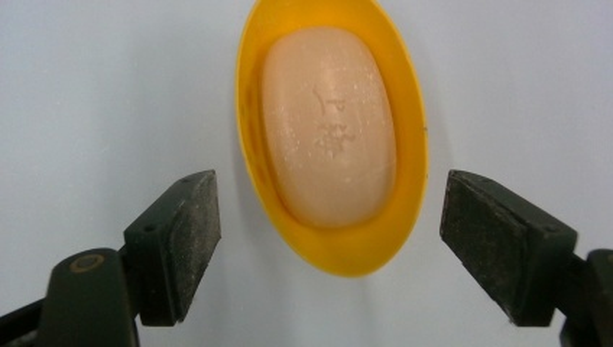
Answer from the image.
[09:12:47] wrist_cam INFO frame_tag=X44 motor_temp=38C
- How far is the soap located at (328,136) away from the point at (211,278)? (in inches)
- around 4.1 inches
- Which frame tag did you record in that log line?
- X44
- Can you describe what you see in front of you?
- A pale pink bar of soap with characters pressed into its top sits in a yellow oval dish. The dish rests on a plain, light grey surface. Two dark gripper fingers reach in from the lower left and lower right.
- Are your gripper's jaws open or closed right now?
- The jaws are open, with a wide gap between them.
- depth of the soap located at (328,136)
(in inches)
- around 5.4 inches
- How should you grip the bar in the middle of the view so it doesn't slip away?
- Gently but firmly, by its sides
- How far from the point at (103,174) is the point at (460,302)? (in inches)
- around 8.4 inches
